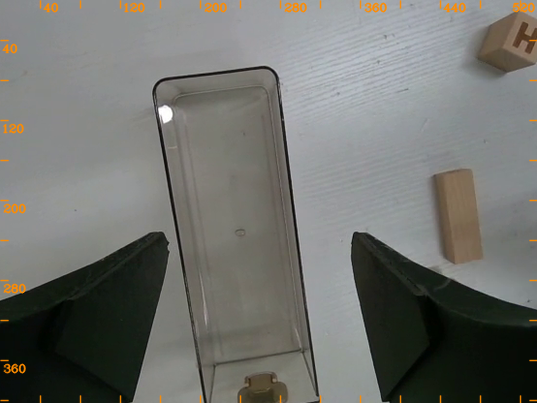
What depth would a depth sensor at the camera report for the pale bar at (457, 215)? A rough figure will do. 30 centimetres
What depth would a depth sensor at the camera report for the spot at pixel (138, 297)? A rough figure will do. 12 centimetres
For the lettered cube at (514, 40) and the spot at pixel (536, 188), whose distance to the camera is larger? the spot at pixel (536, 188)
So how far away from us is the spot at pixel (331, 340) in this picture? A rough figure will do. 32 centimetres
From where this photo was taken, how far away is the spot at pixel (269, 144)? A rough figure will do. 30 centimetres
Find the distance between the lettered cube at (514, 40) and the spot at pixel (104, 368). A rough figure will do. 32 centimetres
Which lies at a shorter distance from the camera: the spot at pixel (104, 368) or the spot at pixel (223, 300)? the spot at pixel (104, 368)
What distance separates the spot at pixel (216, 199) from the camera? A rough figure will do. 30 centimetres
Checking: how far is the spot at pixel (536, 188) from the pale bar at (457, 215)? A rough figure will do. 8 centimetres
